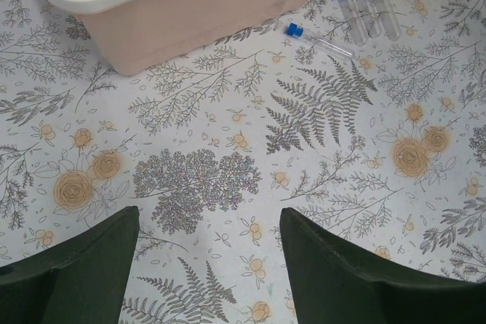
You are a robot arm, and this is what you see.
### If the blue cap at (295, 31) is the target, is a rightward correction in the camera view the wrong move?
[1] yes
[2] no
[2] no

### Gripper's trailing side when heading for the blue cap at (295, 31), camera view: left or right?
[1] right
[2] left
[2] left

